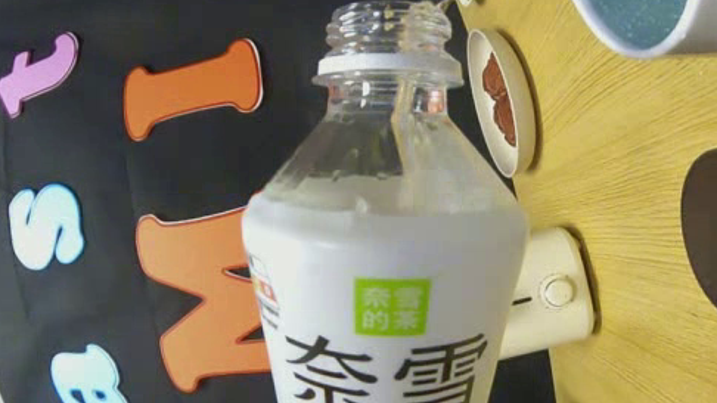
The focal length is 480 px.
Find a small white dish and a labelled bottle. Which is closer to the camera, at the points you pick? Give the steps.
Small white dish: pixel (508, 62), depth ≈ 49.2 cm
Labelled bottle: pixel (384, 222), depth ≈ 7.7 cm
Compare the depths: 7.7 < 49.2
Answer: labelled bottle
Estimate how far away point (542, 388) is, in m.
0.724
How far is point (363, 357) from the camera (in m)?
0.083
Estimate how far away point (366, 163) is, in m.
0.085
